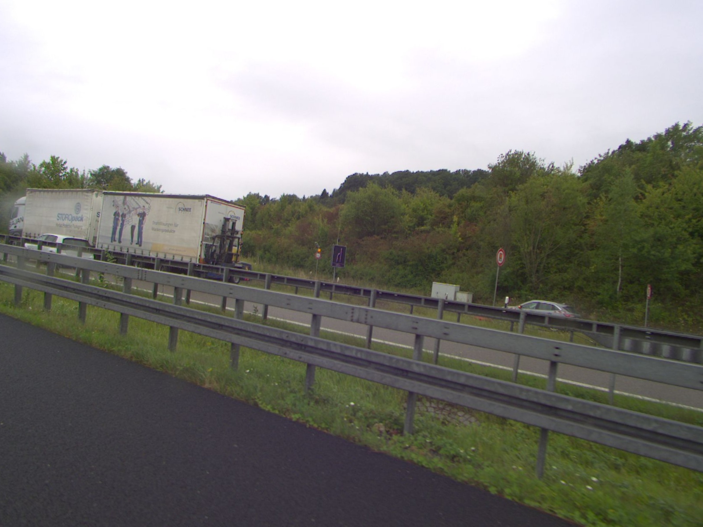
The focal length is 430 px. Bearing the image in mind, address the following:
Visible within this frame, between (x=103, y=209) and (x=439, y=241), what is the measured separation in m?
31.1

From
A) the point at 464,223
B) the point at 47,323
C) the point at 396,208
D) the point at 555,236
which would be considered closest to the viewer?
the point at 47,323

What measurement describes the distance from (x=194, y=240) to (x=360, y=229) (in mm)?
41386

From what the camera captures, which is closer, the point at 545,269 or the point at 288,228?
the point at 545,269

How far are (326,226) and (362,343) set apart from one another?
178ft

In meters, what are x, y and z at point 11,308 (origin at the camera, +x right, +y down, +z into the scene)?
(-6.60, 0.85, 8.09)

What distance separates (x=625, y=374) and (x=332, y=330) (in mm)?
7012

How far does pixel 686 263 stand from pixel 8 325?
3234cm

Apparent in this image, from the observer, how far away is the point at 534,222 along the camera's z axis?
33963 millimetres

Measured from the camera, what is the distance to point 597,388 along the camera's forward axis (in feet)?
24.3

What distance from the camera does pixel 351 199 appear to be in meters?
59.6

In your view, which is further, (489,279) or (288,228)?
(288,228)

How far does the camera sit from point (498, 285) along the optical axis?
3680 cm

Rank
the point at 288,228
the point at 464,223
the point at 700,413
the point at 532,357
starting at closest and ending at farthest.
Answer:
the point at 532,357 < the point at 700,413 < the point at 464,223 < the point at 288,228

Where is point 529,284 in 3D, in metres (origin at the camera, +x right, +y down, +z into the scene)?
(13.92, 1.61, 34.66)

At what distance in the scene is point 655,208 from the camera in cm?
3095

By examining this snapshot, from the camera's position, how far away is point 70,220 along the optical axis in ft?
80.4

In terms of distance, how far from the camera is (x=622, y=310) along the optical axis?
29.0 metres

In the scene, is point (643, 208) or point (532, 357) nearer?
point (532, 357)

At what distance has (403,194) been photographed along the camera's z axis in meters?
62.7

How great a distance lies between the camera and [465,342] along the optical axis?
168 inches

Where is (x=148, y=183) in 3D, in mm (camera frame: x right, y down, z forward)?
(-21231, -8002, 44482)

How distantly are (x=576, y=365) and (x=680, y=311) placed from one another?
29250 millimetres
